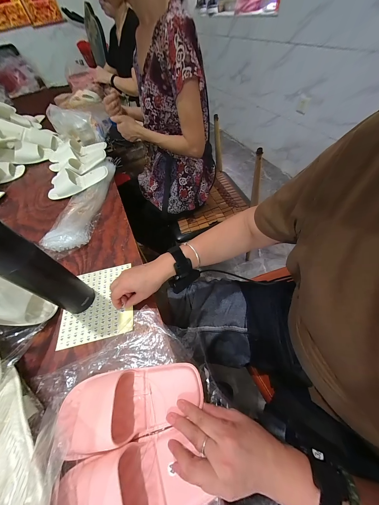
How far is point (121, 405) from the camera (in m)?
0.262
